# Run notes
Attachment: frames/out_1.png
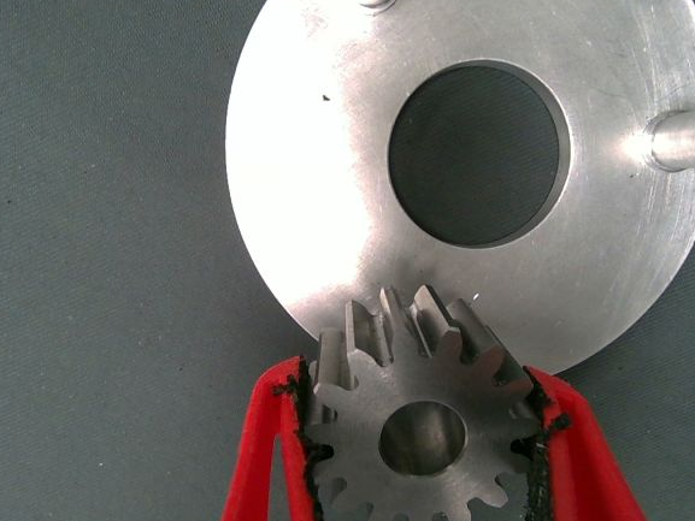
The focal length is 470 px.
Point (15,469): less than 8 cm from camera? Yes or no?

No.

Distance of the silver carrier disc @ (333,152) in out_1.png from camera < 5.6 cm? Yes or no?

No.

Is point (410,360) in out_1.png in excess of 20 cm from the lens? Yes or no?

No.

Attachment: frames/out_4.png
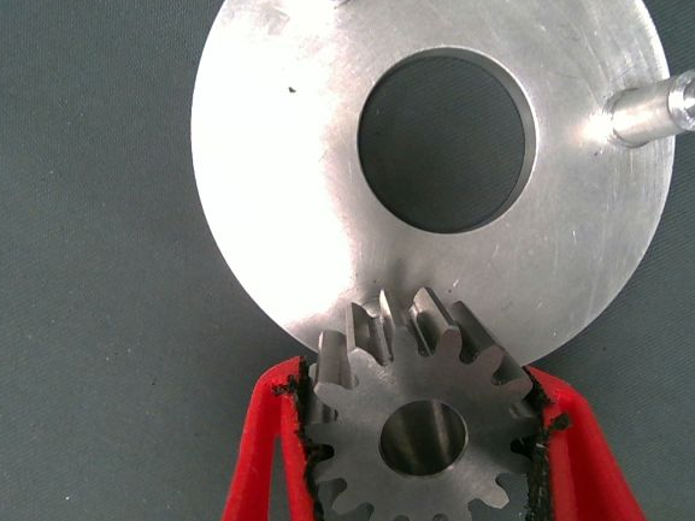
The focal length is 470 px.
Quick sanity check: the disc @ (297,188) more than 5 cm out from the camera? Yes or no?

Yes.

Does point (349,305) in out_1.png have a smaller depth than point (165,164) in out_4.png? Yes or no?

Yes.

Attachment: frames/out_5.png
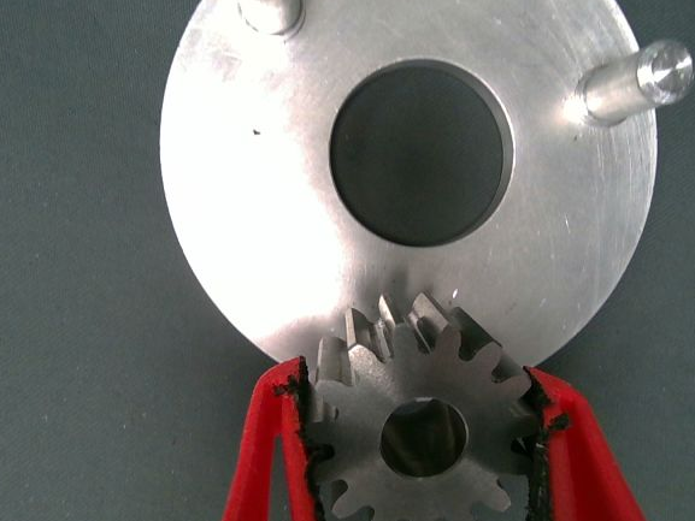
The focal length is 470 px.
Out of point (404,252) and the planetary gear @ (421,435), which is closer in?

The planetary gear @ (421,435).

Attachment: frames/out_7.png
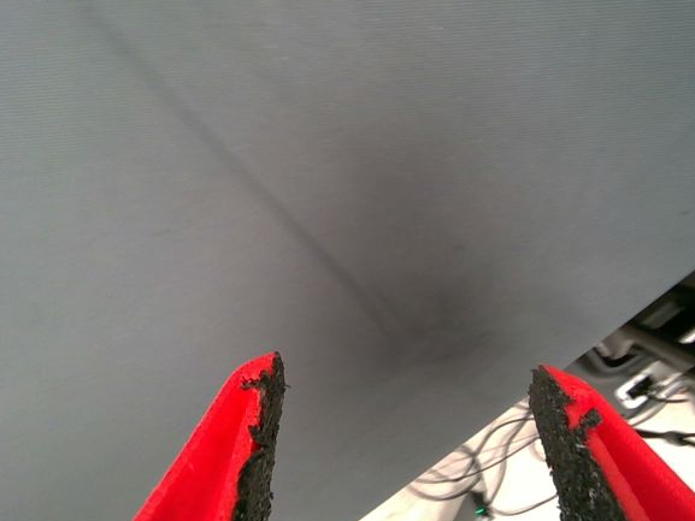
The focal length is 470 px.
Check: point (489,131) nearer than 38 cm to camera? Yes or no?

Yes.

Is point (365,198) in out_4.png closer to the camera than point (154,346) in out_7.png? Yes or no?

Yes.

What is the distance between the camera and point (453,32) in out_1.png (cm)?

11.7 cm.

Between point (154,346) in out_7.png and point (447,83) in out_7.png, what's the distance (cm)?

17.3 cm.

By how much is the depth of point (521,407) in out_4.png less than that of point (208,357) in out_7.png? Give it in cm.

13.8 cm.

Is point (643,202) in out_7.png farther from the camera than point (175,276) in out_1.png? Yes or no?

Yes.

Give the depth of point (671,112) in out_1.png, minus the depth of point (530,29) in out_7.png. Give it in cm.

-6.7 cm.

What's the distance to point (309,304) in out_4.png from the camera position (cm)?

12.8 cm.

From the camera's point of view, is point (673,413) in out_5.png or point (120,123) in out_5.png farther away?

Point (673,413) in out_5.png.

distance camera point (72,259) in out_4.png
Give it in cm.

12.7 cm.

